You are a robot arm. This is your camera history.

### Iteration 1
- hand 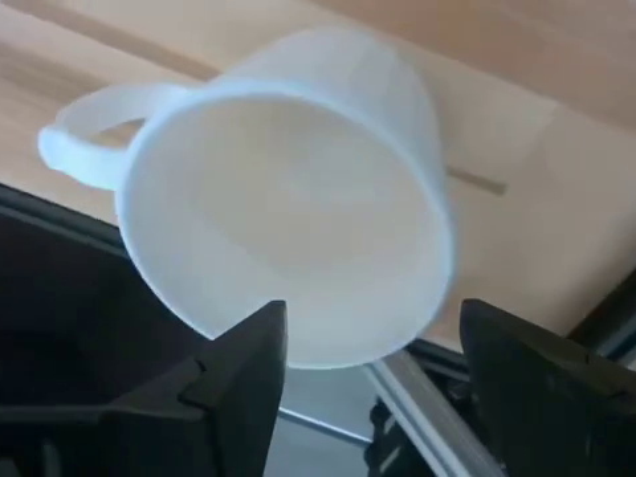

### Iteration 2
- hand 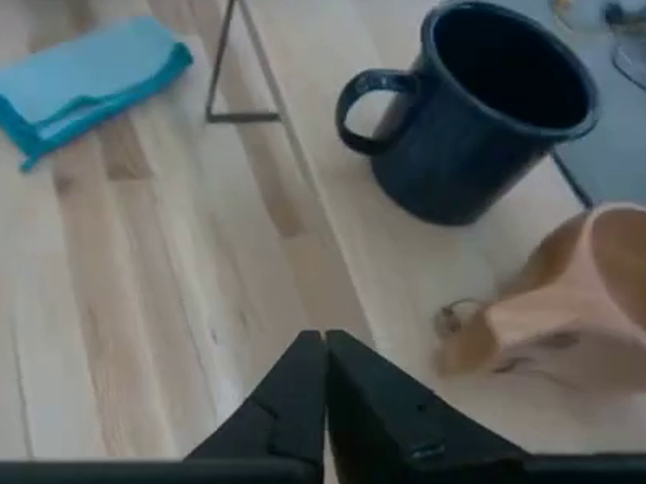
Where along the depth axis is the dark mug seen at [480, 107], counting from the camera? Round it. 26 centimetres
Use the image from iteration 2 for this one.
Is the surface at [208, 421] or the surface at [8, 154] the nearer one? the surface at [208, 421]
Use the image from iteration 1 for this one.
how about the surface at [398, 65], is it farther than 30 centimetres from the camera nope
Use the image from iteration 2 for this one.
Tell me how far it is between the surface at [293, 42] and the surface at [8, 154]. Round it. 25 centimetres
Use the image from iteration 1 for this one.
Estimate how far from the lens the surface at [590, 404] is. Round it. 6 centimetres
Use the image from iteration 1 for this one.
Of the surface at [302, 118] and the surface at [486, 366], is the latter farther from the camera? nope
